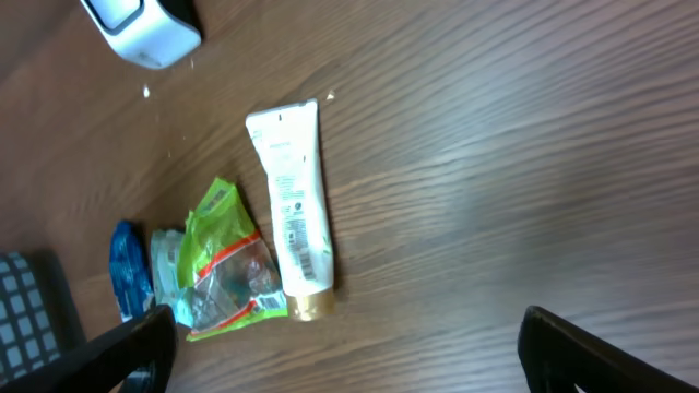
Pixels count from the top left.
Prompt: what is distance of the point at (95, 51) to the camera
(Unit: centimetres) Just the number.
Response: 50.0

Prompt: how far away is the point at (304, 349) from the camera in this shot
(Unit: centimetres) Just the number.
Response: 41.9

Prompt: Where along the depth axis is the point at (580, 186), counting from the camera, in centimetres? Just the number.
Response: 27.8

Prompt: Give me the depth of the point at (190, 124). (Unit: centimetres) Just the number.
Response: 44.3

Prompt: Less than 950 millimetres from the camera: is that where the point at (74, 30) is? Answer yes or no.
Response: yes

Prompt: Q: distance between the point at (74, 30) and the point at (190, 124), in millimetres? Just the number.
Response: 263

